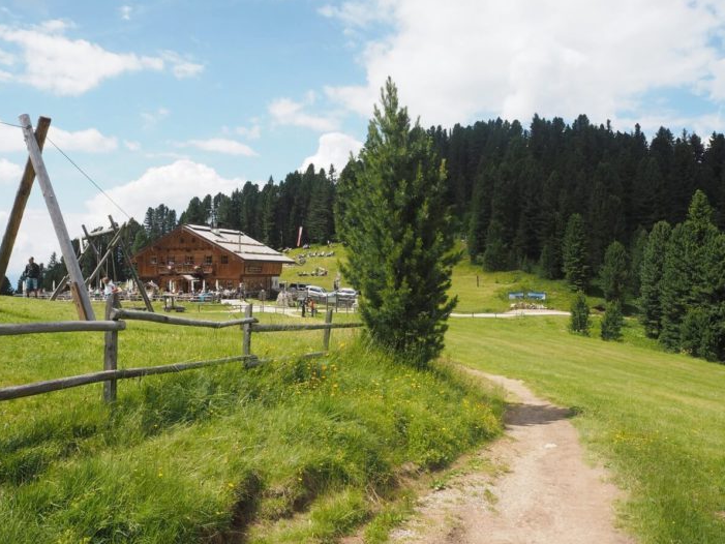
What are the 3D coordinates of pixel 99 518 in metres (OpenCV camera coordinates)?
(-2.47, 2.32, 4.84)

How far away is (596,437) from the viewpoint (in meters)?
11.6

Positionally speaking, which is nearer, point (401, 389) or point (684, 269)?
point (401, 389)

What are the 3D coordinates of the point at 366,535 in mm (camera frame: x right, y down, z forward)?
(51, 3186, 6227)

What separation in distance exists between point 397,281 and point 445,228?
1970 millimetres

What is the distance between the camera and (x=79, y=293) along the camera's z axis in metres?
10.7

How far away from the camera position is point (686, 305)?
178ft

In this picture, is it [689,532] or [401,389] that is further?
[401,389]

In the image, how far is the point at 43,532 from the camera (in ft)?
14.8

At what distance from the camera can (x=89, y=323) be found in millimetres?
6551

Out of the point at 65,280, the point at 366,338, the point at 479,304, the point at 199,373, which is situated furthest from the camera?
the point at 479,304

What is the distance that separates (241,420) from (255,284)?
192 ft

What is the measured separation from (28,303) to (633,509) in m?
21.6

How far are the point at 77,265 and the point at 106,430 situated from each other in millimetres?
6240

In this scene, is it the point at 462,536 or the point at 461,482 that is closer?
the point at 462,536

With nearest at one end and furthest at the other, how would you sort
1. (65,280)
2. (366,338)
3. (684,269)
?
(366,338)
(65,280)
(684,269)

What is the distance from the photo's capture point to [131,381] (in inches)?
304

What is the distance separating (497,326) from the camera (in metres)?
48.3

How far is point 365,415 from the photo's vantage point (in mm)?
8828

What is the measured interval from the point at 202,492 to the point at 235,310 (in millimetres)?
33156

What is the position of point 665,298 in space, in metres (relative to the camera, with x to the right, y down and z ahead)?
(33.60, 2.92, 57.03)

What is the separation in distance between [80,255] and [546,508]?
2711cm

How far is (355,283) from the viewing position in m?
13.8
